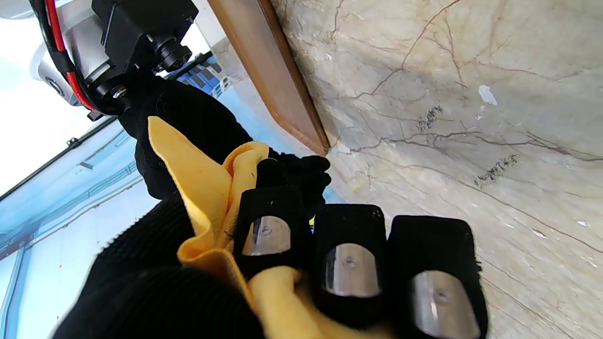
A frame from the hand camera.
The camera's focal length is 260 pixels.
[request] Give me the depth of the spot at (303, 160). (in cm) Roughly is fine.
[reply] Approximately 23 cm
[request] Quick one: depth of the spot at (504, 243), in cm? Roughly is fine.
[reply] Approximately 20 cm
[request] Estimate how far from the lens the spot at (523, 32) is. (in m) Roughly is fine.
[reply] Approximately 0.11 m
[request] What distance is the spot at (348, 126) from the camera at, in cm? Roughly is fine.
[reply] Approximately 31 cm
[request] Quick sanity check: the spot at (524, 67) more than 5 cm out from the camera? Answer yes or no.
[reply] Yes
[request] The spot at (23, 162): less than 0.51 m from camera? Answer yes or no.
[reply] No
